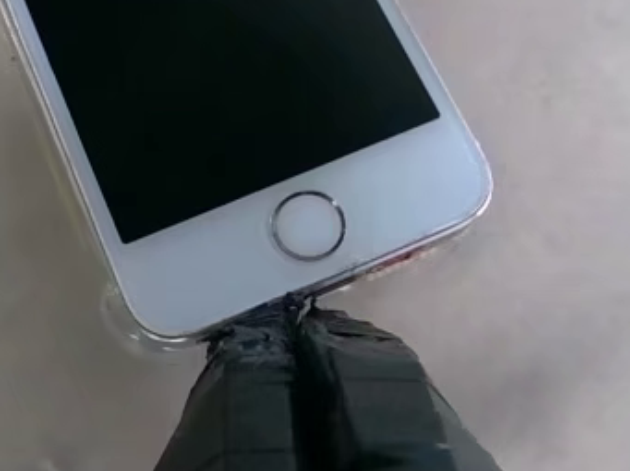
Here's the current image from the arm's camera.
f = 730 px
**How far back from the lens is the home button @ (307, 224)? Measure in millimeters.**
103 mm.

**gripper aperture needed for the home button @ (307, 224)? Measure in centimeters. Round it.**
1 cm wide.

